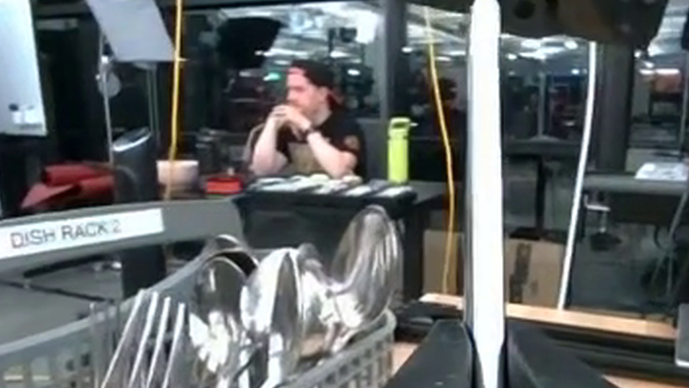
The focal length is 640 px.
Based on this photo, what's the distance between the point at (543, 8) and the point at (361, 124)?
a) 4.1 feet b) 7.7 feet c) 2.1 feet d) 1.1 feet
b)
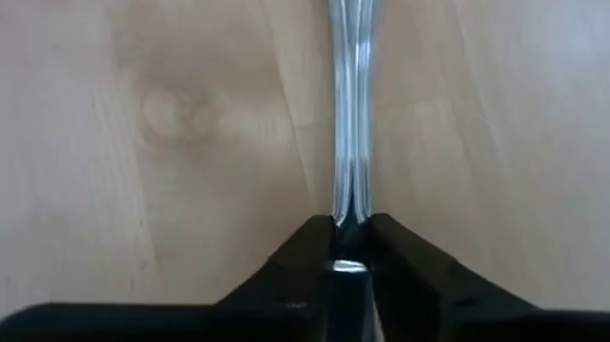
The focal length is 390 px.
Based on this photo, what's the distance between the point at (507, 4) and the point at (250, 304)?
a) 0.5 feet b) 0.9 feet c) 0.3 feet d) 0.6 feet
c)
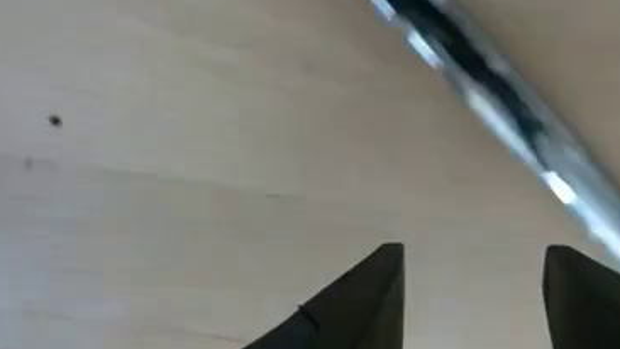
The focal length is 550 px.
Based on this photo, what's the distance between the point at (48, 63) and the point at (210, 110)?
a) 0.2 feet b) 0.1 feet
b)
